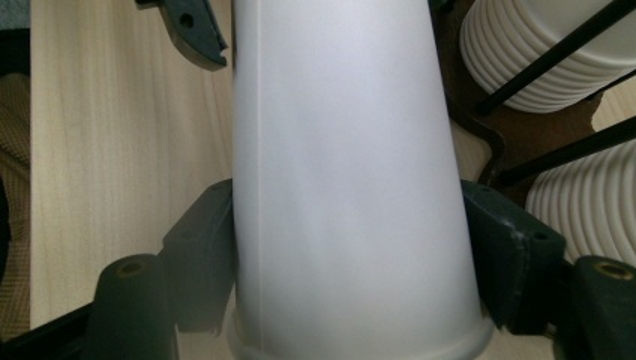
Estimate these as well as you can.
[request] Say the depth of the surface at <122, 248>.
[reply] approx. 14.3 centimetres
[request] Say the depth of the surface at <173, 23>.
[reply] approx. 7.1 centimetres
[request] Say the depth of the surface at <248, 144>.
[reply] approx. 6.4 centimetres
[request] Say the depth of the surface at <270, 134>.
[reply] approx. 6.1 centimetres
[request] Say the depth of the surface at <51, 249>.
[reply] approx. 14.1 centimetres
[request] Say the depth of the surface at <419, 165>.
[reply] approx. 6.1 centimetres
